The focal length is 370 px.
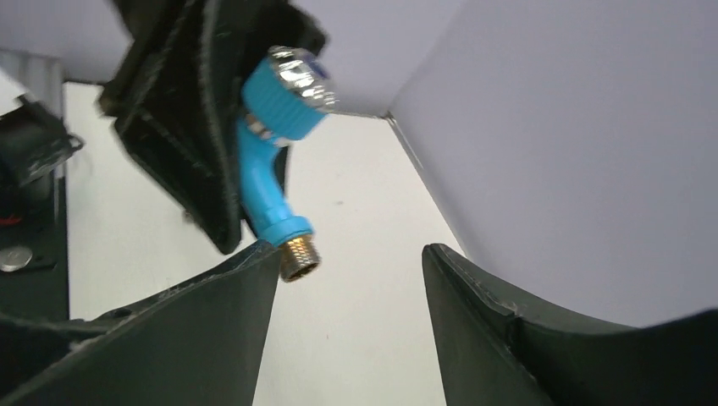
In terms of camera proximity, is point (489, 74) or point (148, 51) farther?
point (489, 74)

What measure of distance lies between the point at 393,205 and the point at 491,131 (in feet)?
0.87

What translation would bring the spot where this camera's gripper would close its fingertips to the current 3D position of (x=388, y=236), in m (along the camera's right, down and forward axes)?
(0.067, 0.052, 0.582)

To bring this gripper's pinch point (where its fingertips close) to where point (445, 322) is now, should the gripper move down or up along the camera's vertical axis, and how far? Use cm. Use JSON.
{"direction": "down", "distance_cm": 1.9}

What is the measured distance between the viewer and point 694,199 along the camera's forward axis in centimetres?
52.2

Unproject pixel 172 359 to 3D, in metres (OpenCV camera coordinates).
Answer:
(-0.033, 0.028, 0.064)

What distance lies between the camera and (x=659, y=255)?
1.825 feet

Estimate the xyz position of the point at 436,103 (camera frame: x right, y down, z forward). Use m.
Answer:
(0.200, -0.243, 0.907)

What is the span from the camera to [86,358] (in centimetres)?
4.7

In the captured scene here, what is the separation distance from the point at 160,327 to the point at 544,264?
757mm

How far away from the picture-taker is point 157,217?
527 millimetres

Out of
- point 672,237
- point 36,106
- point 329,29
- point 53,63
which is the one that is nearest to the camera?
point 36,106

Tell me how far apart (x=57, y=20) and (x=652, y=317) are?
1.03 m

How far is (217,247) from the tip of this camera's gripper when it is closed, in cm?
7.6

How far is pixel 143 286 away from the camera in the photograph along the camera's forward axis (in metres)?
0.46

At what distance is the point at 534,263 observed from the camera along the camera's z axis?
71.7 centimetres

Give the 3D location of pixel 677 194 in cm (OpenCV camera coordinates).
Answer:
(47.8, -1.1, 53.6)

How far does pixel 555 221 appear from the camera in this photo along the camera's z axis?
2.238 feet

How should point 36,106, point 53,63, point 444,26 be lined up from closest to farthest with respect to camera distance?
point 36,106, point 53,63, point 444,26

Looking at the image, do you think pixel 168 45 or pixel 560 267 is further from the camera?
pixel 560 267

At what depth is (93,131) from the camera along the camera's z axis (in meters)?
0.56

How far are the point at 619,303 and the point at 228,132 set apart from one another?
2.259 feet

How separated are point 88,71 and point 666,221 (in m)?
0.98

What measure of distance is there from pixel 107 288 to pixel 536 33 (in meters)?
0.82

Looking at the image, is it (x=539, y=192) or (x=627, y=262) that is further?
(x=539, y=192)

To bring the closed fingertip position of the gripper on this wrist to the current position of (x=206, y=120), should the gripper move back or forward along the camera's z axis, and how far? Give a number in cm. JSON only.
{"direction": "forward", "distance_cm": 2.3}

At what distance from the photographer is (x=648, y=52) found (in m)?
0.56
